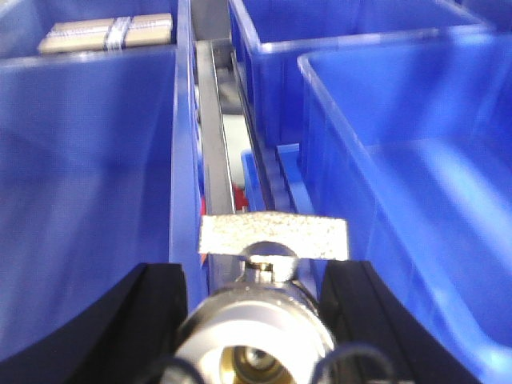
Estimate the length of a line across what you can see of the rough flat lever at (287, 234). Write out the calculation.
Physical span ≈ 4.8 cm
Opposite edges: (200, 231), (347, 237)
Span in the image = √((347 - 200)² + (237 - 231)²) = 147 px
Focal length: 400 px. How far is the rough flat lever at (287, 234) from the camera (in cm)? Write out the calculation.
Distance = focal length · physical span / span in the image = 400 · 4.8 / 147 = 13.1 cm
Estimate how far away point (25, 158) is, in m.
0.540
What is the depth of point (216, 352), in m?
0.092
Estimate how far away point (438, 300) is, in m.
0.221
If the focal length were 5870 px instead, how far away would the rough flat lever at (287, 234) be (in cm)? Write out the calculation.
Distance = focal length · physical span / span in the image = 5870 · 4.8 / 147 = 191.7 cm
